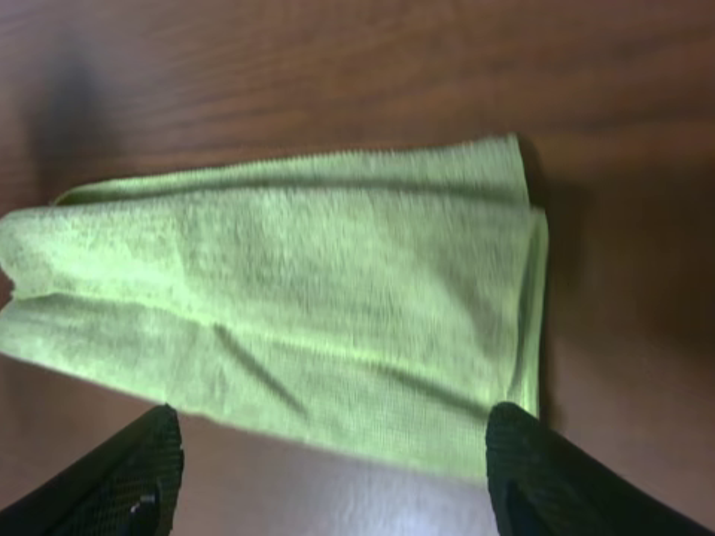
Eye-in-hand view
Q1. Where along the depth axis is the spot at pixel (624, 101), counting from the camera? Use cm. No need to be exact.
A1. About 17 centimetres from the camera.

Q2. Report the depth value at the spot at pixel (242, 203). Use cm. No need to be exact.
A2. Its depth is about 21 centimetres.

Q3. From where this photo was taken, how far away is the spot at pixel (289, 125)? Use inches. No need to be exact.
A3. It's 9 inches away.

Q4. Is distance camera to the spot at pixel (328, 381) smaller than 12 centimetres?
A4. No

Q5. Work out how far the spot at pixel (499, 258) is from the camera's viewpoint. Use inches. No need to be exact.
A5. The spot at pixel (499, 258) sits about 7 inches away.

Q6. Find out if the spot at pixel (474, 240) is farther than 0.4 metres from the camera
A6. No

